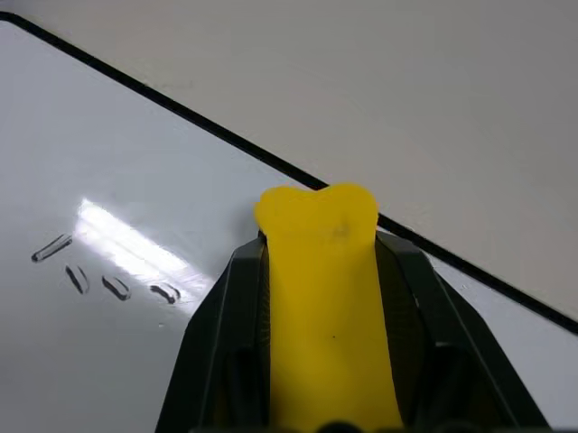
what is distance of the point at column 93, row 245 to the camera
Give it in m. No need to be exact.
0.11
For this image, determine the depth of the point at column 114, row 300. Give it in m. No need to be exact.
0.11
Need the closer of the point at column 423, row 295 and the point at column 219, row 182 to the camera.
point at column 423, row 295
Let me know the depth of the point at column 284, row 171. Give it in m. No need to be exact.
0.13
